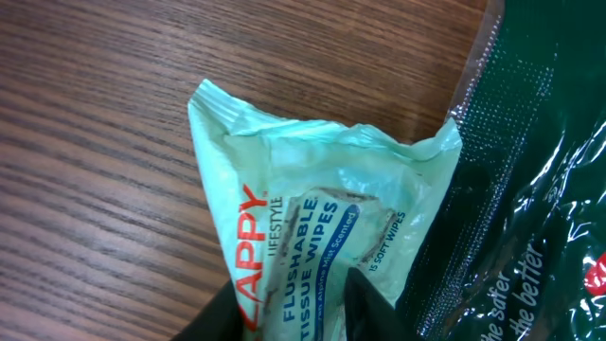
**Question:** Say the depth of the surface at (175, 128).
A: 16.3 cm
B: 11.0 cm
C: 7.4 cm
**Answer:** B

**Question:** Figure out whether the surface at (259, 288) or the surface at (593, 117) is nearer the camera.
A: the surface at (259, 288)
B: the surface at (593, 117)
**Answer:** A

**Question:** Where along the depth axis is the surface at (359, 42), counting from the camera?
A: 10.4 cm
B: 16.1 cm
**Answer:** A

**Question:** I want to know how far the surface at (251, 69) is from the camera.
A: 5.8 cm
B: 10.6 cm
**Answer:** B

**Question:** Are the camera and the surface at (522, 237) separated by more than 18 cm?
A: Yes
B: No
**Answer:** B

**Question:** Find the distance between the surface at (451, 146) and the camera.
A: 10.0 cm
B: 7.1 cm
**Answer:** A

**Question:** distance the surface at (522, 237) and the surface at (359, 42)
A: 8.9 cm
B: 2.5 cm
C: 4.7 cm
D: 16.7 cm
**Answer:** A

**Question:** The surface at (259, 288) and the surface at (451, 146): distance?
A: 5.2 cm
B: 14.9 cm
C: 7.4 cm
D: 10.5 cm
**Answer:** C

